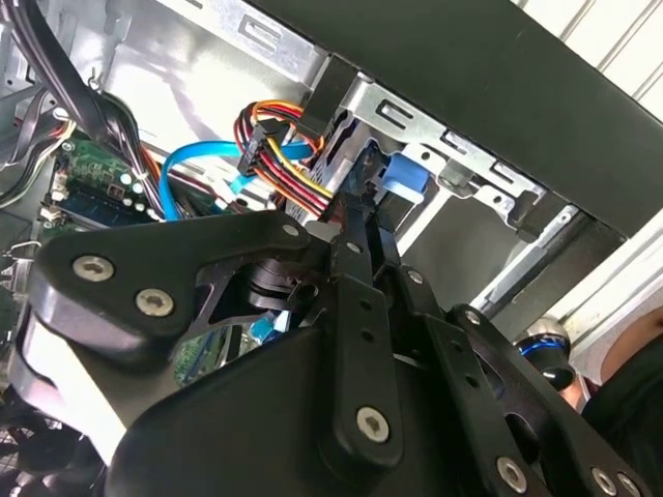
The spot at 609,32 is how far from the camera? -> 0.280 m
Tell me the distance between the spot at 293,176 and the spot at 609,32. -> 0.271 m
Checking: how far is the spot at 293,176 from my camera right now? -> 0.153 m
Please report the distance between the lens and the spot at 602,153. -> 0.135 m
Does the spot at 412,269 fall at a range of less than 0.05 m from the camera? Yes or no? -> no
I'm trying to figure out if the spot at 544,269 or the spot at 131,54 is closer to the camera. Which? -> the spot at 544,269
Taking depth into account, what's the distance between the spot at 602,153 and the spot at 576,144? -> 0.010 m
